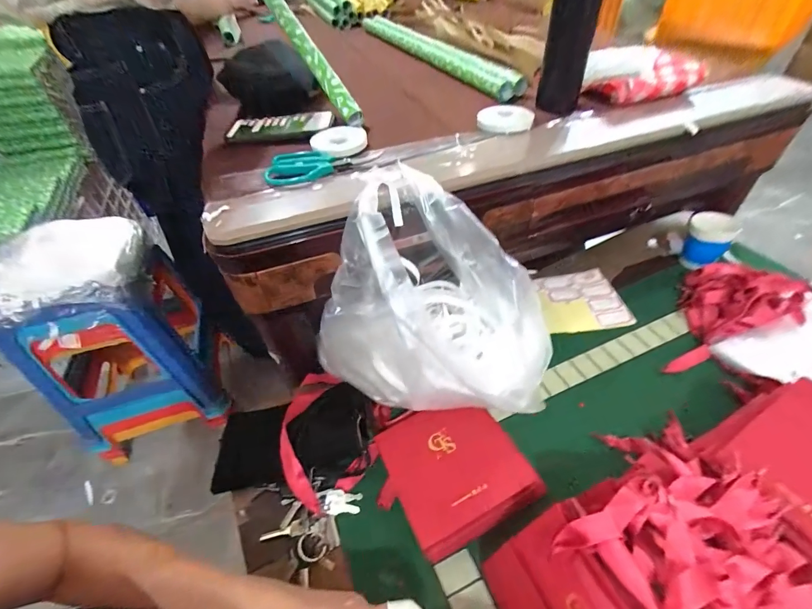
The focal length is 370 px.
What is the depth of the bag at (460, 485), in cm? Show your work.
Endpoints: (378, 506), (500, 426)
Real size ~ 17.4 cm
Size in pixels = sqrt((500 - 378)**2 + (506 - 426)**2) = 146 px
Depth = focal length * real size / size in pixels = 370 * 17.4 / 146 = 44.1 cm
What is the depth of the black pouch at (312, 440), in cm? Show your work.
Endpoints: (214, 468), (375, 422)
Real size ~ 21.7 cm
Size in pixels = sqrt((375 - 214)**2 + (468 - 422)**2) = 167 px
Depth = focal length * real size / size in pixels = 370 * 21.7 / 167 = 48.1 cm
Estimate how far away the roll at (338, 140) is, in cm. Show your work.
Endpoints: (309, 144), (367, 138)
Real size ~ 8.2 cm
Size in pixels = sqrt((367 - 309)**2 + (144 - 138)**2) = 58 px
Depth = focal length * real size / size in pixels = 370 * 8.2 / 58 = 52.3 cm
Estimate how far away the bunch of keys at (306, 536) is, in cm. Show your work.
Endpoints: (333, 488), (291, 581)
Real size ~ 11.8 cm
Size in pixels = sqrt((333 - 291)**2 + (581 - 488)**2) = 102 px
Depth = focal length * real size / size in pixels = 370 * 11.8 / 102 = 42.8 cm
